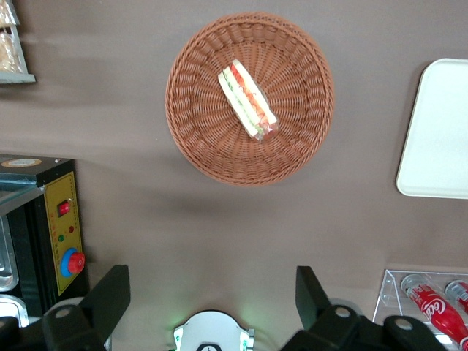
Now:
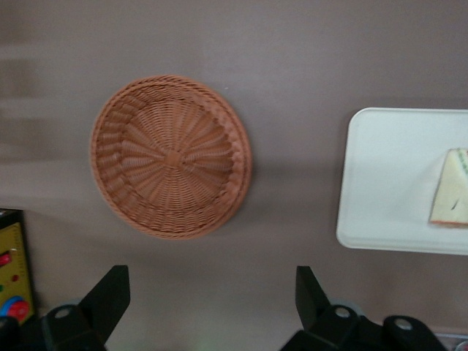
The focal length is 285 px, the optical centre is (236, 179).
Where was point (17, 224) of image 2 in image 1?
[72, 174]
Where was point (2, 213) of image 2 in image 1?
[57, 160]
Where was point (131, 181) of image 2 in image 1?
[200, 128]
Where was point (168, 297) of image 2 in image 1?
[226, 247]
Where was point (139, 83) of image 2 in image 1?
[227, 20]
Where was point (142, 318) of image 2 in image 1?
[196, 269]
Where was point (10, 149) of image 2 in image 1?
[65, 92]
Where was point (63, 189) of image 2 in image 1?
[123, 137]
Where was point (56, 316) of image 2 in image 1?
on the gripper
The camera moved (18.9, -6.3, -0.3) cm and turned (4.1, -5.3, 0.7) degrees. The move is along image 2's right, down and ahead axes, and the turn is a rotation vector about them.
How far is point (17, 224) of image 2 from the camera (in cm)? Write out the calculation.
In image 1: (72, 174)
Lens distortion: small
Without the rotation = (72, 174) rotated by (-4.1, 5.3, -0.7) degrees = (105, 196)
Disparity in x = 105 - 17 = 88 px
Pixels from centre = 105 - 236 = -131 px
Depth = (focal length * move right - pixels from centre * move ahead) / disparity = (285 * 18.9 - (-131) * (-0.3)) / 88 = (5386.5 - 39.3) / 88 = 5347.2 / 88 = 60.8 cm
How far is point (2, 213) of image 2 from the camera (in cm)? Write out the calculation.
In image 1: (57, 160)
Lens distortion: small
Without the rotation = (57, 160) rotated by (-4.1, 5.3, -0.7) degrees = (92, 183)
Disparity in x = 92 - 2 = 90 px
Pixels from centre = 92 - 236 = -144 px
Depth = (focal length * move right - pixels from centre * move ahead) / disparity = (285 * 18.9 - (-144) * (-0.3)) / 90 = (5386.5 - 43.2) / 90 = 5343.3 / 90 = 59.4 cm
